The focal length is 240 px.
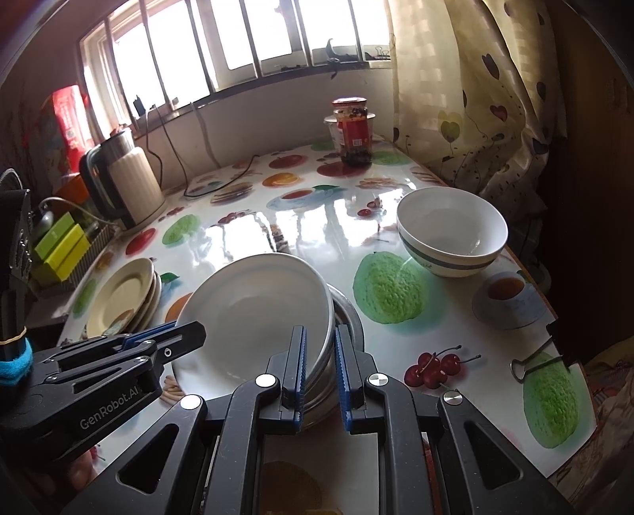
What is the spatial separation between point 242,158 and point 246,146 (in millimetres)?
39

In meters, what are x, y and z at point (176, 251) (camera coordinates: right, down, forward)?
(-0.229, -0.028, 0.351)

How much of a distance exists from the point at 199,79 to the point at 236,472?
0.796 m

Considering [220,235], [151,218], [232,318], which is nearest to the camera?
[232,318]

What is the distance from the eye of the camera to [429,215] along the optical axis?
233mm

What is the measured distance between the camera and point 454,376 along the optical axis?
0.508ft

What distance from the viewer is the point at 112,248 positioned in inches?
17.17

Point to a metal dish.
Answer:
[347, 317]

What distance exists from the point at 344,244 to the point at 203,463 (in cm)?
26.1

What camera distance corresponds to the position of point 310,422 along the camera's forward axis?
0.418 feet

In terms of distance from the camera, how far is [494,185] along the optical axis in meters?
0.417

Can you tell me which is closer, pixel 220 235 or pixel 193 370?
pixel 193 370

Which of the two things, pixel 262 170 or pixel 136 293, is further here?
pixel 262 170

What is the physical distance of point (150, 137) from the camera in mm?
535

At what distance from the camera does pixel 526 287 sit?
18.8cm

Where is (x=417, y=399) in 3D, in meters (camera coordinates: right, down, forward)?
(0.034, 0.044, 0.069)

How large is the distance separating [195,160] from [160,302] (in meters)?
0.533

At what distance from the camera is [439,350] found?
174mm
